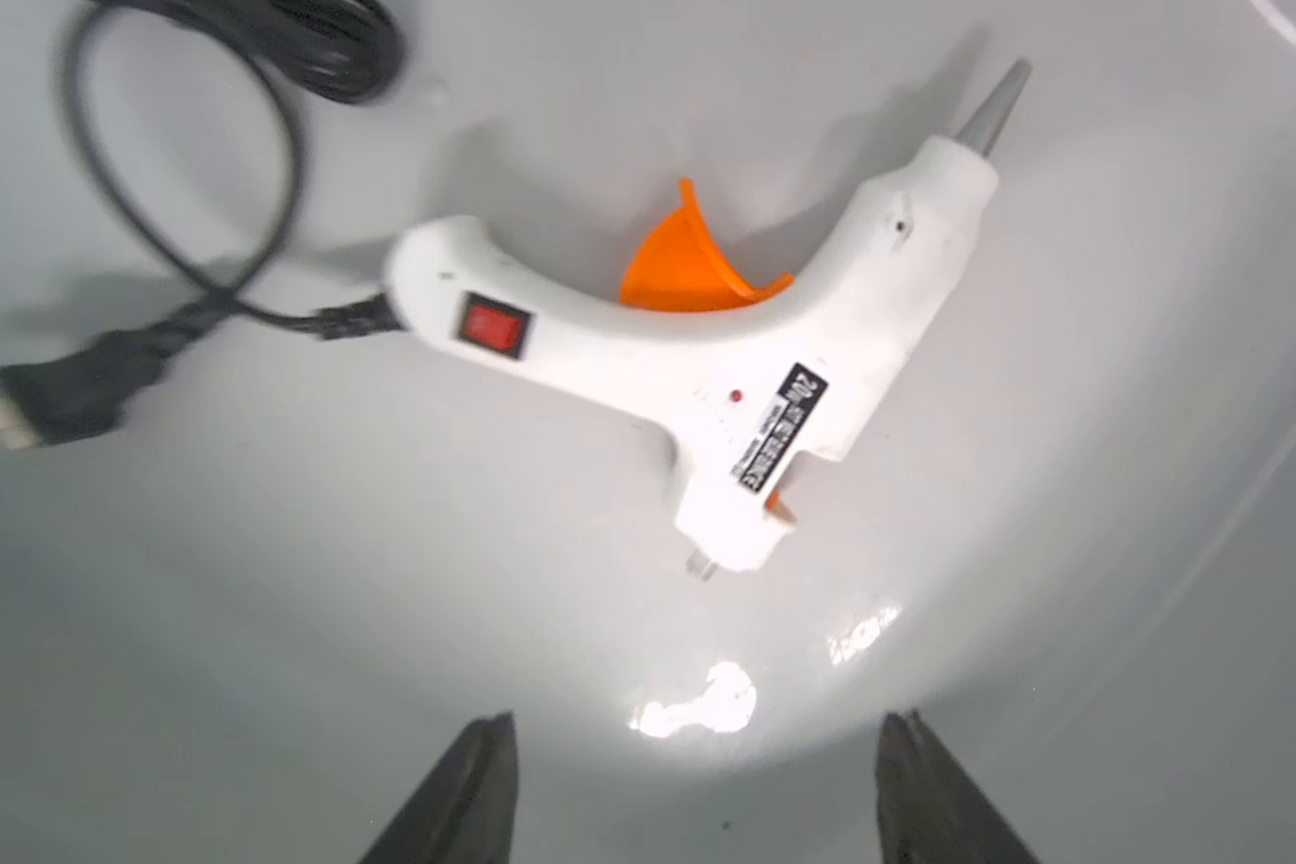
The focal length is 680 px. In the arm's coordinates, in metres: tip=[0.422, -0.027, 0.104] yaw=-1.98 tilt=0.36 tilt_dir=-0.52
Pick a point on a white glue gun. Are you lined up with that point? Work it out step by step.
White glue gun: pixel (758, 372)
Spot straight below the gripper: (682, 536)
Gap right in the image ≈ 0.016 m
Gap up in the image ≈ 0.044 m
Image right, in the arm's axes = (cos(yaw), sin(yaw)) = (cos(-1.98), sin(-1.98)) = (-0.398, -0.917)
Image up, in the arm's axes = (-sin(yaw), cos(yaw)) = (0.917, -0.398)
Move = gap right · image right + gap up · image up = 0.016 · (-0.398, -0.917) + 0.044 · (0.917, -0.398) = (0.034, -0.032) m
Goal = tip + move = (0.422, -0.027) + (0.034, -0.032) = (0.456, -0.059) m
Length of the move = √(0.034² + (-0.032)²) = 0.047 m
Lined up (within 0.02 m)? 0.047 ≥ 0.02, so no
